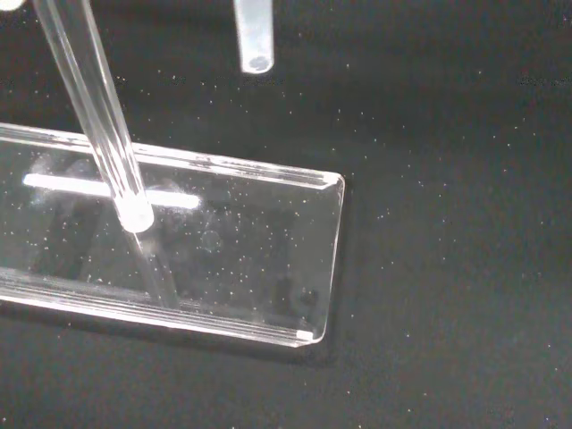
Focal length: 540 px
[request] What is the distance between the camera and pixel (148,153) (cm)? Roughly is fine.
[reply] 30 cm
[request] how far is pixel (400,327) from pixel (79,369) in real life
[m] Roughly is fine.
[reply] 0.14 m
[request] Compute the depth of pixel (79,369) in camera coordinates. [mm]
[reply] 237 mm
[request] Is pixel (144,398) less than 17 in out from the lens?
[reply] yes
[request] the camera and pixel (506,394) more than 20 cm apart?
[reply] yes
